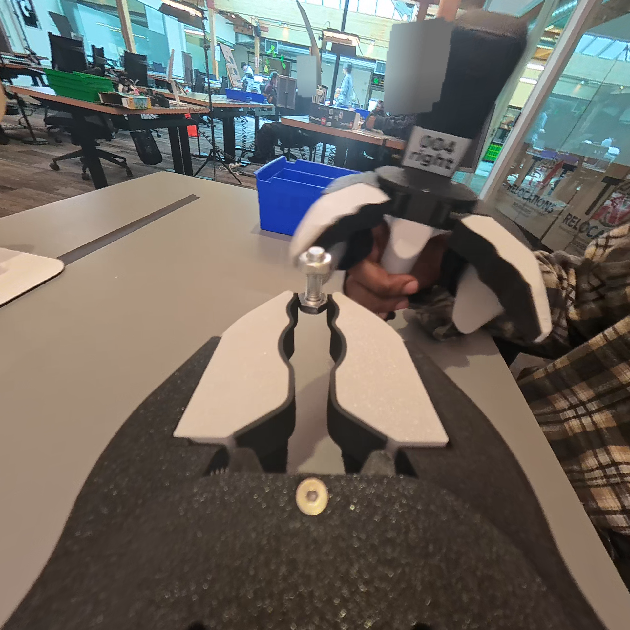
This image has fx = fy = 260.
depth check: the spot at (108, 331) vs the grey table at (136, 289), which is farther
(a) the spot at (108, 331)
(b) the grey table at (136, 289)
(b) the grey table at (136, 289)
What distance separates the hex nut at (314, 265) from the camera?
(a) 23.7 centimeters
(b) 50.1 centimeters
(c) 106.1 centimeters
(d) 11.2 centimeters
(d) 11.2 centimeters
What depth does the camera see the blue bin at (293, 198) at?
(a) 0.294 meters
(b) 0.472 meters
(b) 0.472 meters
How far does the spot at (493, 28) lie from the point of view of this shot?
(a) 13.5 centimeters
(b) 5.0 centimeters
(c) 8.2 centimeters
(a) 13.5 centimeters
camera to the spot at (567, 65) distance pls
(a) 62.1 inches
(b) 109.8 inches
(b) 109.8 inches
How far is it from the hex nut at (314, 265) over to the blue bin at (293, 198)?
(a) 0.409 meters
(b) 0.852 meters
(a) 0.409 meters
